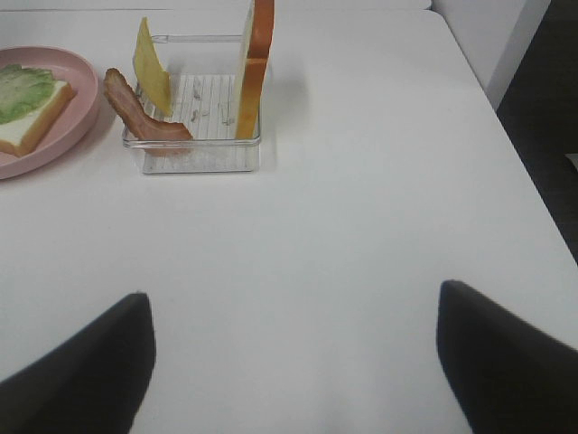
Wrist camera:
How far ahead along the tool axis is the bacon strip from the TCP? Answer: 344 mm
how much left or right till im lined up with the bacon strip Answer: 132 mm to the left
